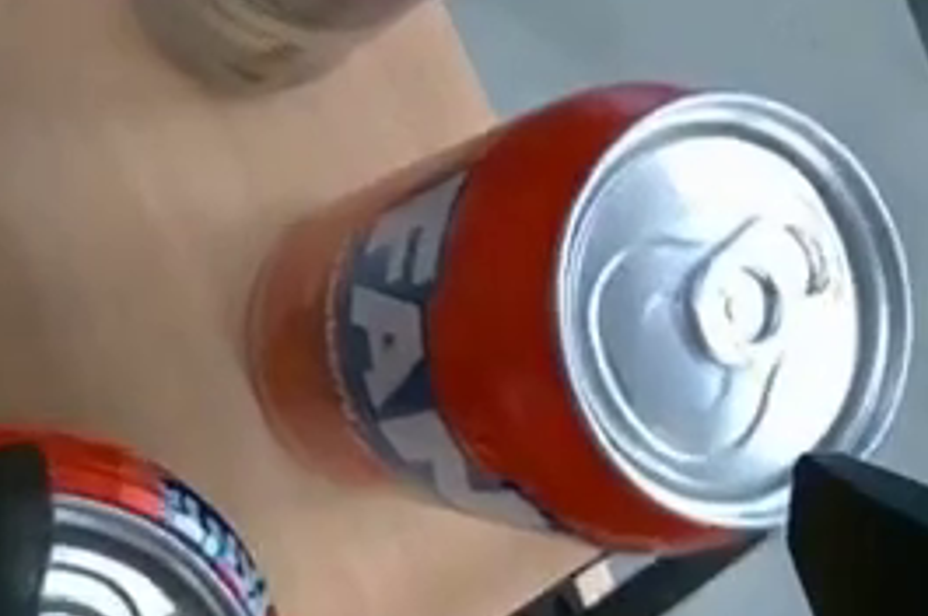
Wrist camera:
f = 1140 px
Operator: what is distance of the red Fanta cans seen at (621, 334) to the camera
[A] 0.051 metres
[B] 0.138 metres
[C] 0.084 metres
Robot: B
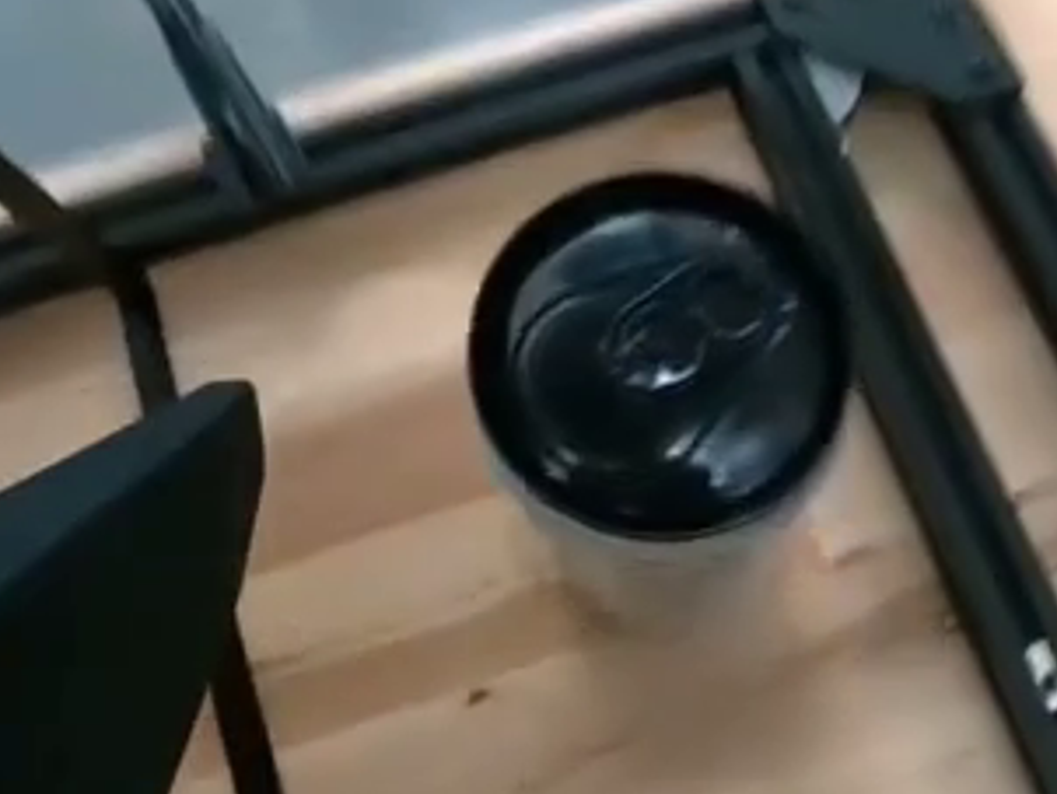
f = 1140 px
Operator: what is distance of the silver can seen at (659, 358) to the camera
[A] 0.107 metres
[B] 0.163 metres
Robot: B
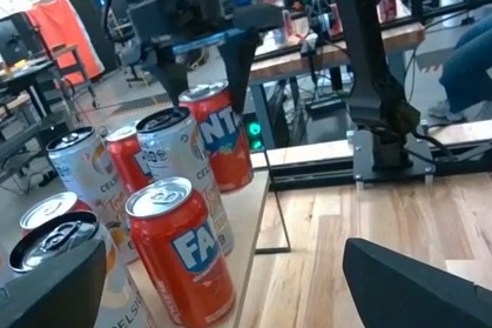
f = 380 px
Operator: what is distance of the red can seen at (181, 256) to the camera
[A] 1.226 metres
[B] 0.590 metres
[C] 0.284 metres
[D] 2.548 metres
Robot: C
